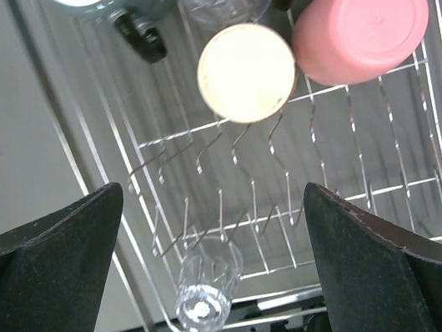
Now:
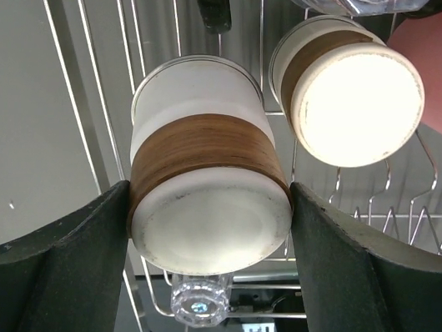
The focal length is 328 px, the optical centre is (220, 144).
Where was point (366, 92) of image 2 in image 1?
[241, 55]
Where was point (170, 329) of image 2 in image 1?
out of view
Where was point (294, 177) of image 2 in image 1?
[277, 179]
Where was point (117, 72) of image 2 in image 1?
[110, 123]
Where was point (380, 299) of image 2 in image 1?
on the gripper
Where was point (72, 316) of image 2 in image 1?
on the gripper
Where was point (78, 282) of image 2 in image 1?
on the gripper
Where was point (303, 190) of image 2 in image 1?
on the gripper
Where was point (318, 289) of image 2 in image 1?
on the gripper
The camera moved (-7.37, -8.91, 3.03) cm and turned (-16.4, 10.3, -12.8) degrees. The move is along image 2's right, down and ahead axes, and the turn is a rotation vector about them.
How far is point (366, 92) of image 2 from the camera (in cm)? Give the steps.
Match in image 1: (241, 55)
Lens distortion: small
Without the rotation = (241, 55) rotated by (16.4, -10.3, 12.8) degrees = (214, -56)
Shift in x = 214 - 366 = -152 px
Pixels from centre = 214 - 220 = -6 px
Depth = (focal length · move right - pixels from centre · move ahead) / shift = (328 · (-7.37) - (-6) · 3.03) / (-152) = (-2417.36 - (-18.18)) / (-152) = -2399.18 / (-152) = 15.8 cm
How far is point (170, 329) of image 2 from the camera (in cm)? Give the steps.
Match in image 1: out of view, so can't triangulate
Estimated depth ≈ 44.7 cm
